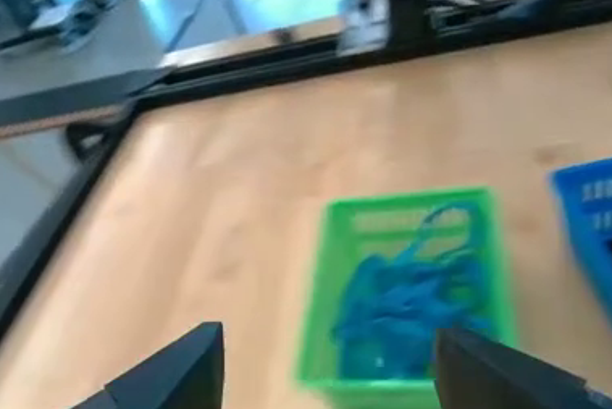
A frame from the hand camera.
What's the fingertip-to-target distance if the target is the green basket at 412,296, in centimeters?
Around 22.2 cm
